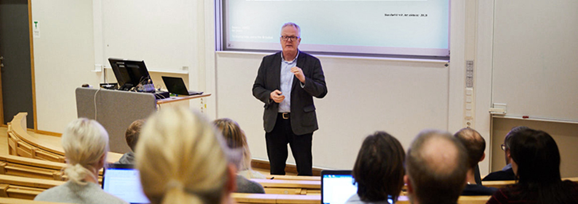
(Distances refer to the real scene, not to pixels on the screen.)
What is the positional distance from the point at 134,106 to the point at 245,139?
2.72 meters

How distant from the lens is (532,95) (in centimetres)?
438

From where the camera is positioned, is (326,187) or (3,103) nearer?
(326,187)

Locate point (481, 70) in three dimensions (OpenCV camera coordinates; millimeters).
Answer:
(1669, -271, 4570)

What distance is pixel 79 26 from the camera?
7.16m

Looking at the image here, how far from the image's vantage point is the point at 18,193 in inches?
103

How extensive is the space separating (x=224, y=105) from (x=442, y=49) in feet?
8.03

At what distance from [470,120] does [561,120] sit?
73cm

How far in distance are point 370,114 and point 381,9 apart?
1.02 meters

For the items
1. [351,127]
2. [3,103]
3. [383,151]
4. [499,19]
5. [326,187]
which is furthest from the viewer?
[3,103]

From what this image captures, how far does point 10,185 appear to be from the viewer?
2.66 metres

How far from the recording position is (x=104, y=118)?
516 cm

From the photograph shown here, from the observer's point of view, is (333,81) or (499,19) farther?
(333,81)

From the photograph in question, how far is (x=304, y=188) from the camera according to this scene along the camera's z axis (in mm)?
2734

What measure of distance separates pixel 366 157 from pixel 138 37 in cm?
535

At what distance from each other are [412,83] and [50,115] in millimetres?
5358

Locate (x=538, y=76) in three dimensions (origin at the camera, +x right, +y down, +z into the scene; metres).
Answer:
(2.05, -0.21, 4.33)

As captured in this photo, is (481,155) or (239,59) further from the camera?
(239,59)

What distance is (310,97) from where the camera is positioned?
4.08 meters

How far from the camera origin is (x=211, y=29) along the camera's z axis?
19.1ft

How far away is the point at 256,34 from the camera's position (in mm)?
5668

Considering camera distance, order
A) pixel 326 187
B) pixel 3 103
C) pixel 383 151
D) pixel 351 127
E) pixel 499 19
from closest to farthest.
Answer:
pixel 383 151, pixel 326 187, pixel 499 19, pixel 351 127, pixel 3 103

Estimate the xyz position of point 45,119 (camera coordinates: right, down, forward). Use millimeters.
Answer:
(-3568, 260, 7707)
